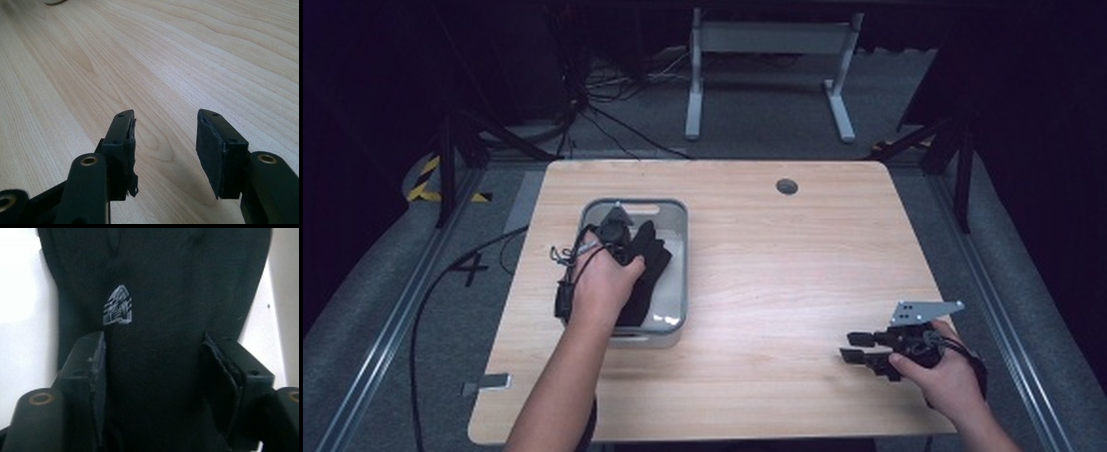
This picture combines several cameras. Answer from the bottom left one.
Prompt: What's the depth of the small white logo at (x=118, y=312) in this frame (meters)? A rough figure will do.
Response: 0.11 m

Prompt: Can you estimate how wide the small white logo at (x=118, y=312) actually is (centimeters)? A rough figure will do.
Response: 1 cm

